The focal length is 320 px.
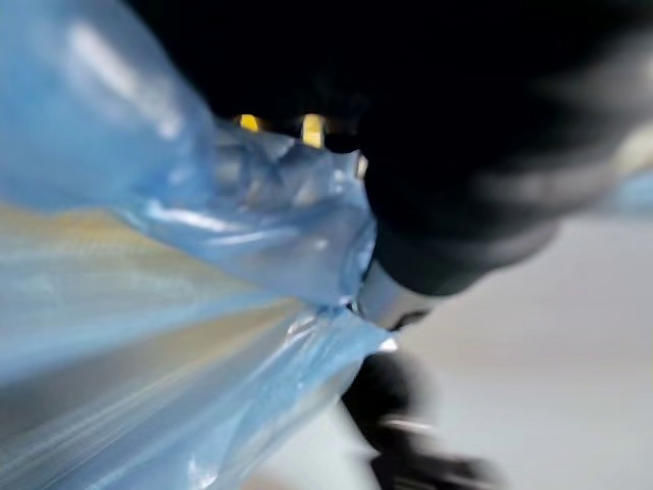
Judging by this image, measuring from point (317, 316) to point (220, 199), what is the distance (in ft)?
0.191

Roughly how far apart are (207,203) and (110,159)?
0.033 metres

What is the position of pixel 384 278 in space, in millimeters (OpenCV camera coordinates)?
(11, 3, 70)

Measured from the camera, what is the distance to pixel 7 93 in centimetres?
8.7

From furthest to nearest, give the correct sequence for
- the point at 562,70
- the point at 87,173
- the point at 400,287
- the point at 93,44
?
the point at 87,173 > the point at 93,44 > the point at 400,287 > the point at 562,70

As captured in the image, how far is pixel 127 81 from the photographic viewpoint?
9.6cm

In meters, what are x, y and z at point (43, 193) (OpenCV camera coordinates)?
(-0.098, -0.024, 0.108)

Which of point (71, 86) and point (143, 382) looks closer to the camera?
point (71, 86)

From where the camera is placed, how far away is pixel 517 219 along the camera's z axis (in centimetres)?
4.4

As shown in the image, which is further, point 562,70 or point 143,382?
point 143,382

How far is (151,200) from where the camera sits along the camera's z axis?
12.0 cm

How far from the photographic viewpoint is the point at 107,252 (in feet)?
0.397

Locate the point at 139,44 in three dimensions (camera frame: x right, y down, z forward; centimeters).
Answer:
(-5.6, -6.3, 9.2)

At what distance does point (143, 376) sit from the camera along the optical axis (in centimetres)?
12.3

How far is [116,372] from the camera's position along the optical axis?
0.118 meters

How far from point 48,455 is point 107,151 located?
0.323 ft

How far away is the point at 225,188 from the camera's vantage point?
0.117m

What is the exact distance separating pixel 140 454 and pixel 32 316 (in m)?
0.062

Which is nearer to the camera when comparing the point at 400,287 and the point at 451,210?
the point at 451,210

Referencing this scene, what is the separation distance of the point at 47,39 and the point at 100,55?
0.012 meters

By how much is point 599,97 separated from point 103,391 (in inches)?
5.90

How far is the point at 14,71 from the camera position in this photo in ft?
0.282

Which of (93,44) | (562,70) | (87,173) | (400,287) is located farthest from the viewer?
(87,173)
